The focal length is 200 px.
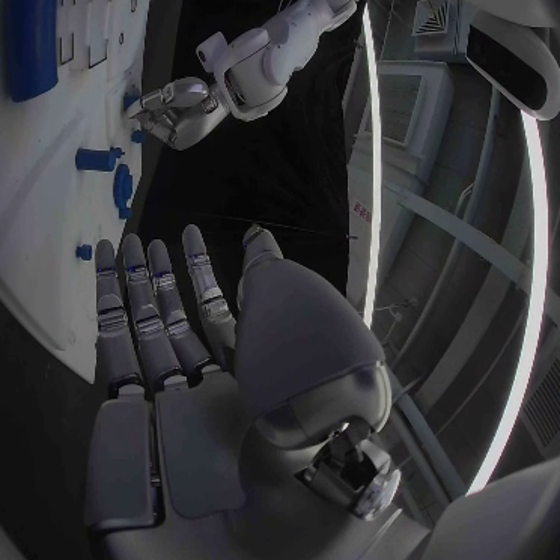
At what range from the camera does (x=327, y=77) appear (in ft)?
3.327

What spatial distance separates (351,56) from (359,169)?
1788mm

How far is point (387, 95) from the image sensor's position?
79.44 inches

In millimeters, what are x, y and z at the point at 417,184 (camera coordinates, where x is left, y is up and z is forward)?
(-1621, 824, 1959)

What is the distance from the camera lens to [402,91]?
1.846 metres

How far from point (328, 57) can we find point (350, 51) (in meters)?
0.239

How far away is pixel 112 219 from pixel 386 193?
263.3 cm

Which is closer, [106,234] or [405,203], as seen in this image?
[106,234]

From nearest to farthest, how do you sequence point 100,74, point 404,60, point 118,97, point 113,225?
1. point 100,74
2. point 118,97
3. point 113,225
4. point 404,60

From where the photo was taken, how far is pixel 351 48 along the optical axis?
3.301ft

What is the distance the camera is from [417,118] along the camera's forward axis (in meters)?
1.760

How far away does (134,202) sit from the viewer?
35.2 cm

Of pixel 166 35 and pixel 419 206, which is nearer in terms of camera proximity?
pixel 166 35

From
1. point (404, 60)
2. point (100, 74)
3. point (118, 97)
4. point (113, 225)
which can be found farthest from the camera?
point (404, 60)

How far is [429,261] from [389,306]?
71.0 cm

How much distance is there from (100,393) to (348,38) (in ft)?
5.898

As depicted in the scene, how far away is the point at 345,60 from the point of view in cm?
103.8

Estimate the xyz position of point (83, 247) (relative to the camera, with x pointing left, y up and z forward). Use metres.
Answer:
(0.184, 0.019, 0.133)

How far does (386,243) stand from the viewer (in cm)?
229.3

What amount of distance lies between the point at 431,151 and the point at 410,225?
2.528ft

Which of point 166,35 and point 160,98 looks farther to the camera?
point 166,35

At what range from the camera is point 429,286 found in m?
2.084

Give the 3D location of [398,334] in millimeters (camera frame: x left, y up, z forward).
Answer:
(-1552, -605, 2434)
